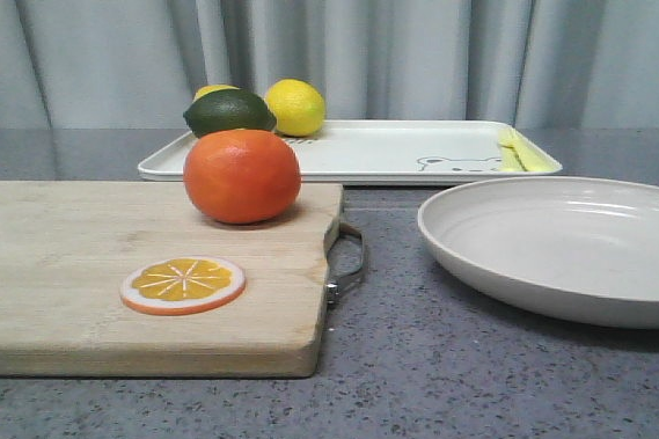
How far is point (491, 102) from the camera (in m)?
0.75
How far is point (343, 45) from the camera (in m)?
0.71
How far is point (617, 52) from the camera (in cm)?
78.1
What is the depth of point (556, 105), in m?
0.77
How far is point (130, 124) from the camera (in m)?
0.75
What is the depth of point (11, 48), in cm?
69.7
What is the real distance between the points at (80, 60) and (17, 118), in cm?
11.1
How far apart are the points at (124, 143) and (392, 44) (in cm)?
38.4
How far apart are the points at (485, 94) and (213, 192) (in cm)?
53.5
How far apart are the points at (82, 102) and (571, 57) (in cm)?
65.2
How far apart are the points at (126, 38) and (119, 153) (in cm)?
15.0
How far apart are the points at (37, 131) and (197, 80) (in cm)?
21.8
